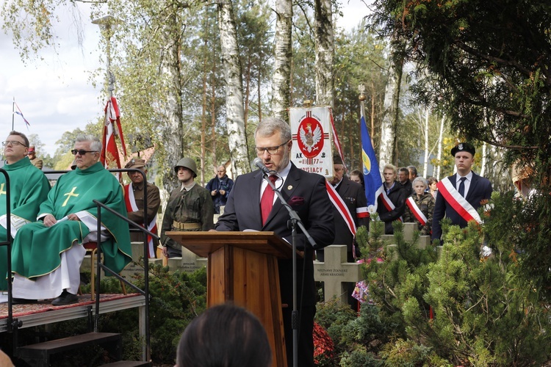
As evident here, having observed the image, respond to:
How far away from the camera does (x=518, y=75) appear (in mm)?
4863

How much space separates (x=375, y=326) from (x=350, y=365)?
531mm

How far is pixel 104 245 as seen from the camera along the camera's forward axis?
711 centimetres

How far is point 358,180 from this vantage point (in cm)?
1391

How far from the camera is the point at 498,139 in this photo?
16.8ft

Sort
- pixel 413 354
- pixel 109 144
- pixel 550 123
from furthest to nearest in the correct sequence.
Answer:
pixel 109 144 > pixel 413 354 > pixel 550 123

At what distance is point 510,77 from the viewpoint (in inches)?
192

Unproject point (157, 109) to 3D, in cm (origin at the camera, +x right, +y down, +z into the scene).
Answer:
(-328, -205, 2062)

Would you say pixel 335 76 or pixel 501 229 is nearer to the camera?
pixel 501 229

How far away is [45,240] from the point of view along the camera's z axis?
21.8ft

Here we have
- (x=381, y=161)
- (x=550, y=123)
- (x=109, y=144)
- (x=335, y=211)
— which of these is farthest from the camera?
(x=381, y=161)

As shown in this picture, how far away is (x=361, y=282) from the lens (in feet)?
26.7

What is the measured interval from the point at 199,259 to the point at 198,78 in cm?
3914

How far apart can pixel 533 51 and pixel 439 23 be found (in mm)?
643

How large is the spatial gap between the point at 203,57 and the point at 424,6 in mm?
42507

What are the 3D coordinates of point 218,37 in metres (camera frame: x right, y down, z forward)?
(-3.45, -8.87, 44.94)

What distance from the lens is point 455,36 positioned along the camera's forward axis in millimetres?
4664

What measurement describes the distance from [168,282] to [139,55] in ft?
38.3

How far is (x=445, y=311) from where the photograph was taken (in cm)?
608

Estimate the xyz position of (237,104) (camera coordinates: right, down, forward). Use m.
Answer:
(-0.78, -1.63, 15.35)

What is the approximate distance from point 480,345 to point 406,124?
53748 millimetres
